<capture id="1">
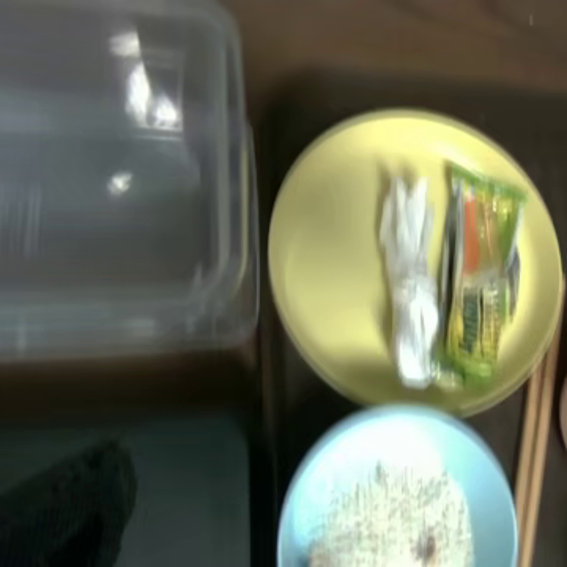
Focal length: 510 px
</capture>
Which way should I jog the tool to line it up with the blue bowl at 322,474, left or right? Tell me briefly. That's left.
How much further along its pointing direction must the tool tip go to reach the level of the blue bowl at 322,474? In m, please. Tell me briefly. 0.126 metres from the fingertips.
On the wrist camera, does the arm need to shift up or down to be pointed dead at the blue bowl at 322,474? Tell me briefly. Down, as the camera sees it.
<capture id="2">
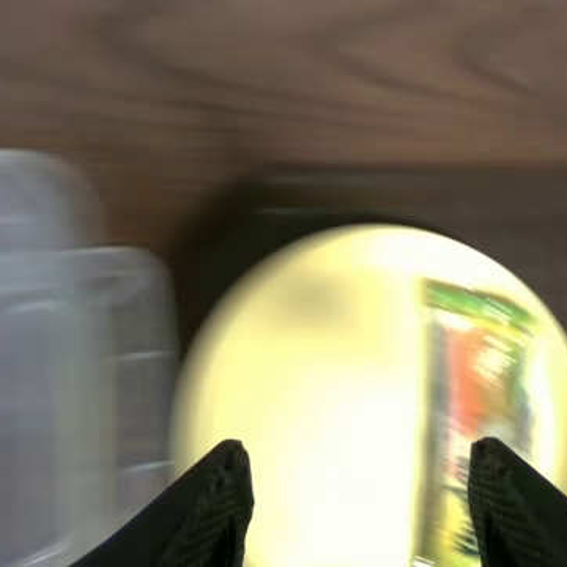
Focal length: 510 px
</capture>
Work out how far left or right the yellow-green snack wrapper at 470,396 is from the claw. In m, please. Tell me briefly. Probably 0.054 metres right.
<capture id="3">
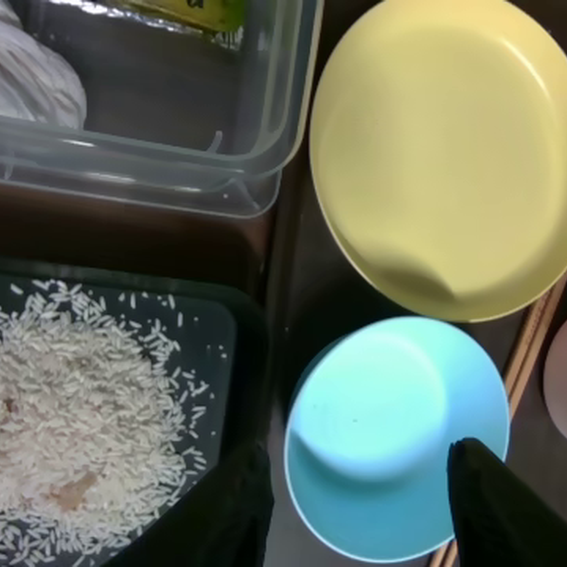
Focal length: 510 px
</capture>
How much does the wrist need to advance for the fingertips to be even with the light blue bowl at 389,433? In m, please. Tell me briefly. 0.154 metres from the fingertips.
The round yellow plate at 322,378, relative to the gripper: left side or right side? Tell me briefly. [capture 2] Looks like left.
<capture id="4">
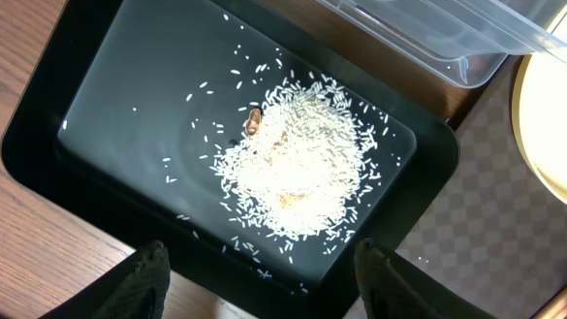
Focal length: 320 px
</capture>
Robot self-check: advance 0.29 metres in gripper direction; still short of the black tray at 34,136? no
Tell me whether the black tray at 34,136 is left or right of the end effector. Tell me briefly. Easy: left.
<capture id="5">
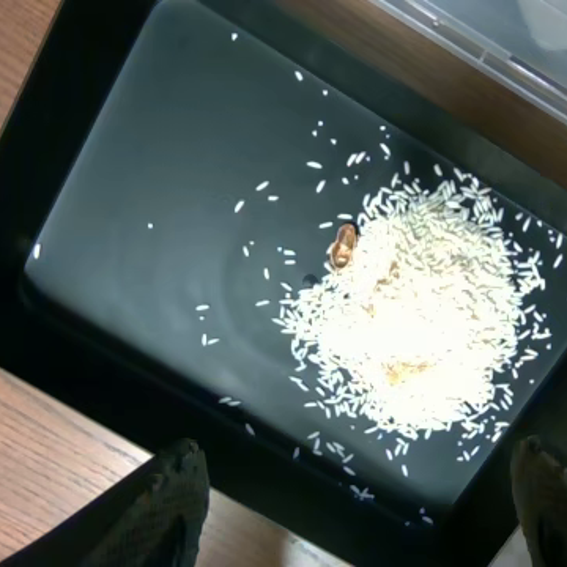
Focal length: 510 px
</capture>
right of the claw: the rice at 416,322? yes
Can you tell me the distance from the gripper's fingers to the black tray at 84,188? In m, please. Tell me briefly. 0.210 metres in a straight line.
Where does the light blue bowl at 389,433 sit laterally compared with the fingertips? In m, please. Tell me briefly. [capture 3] It's 0.020 metres right.
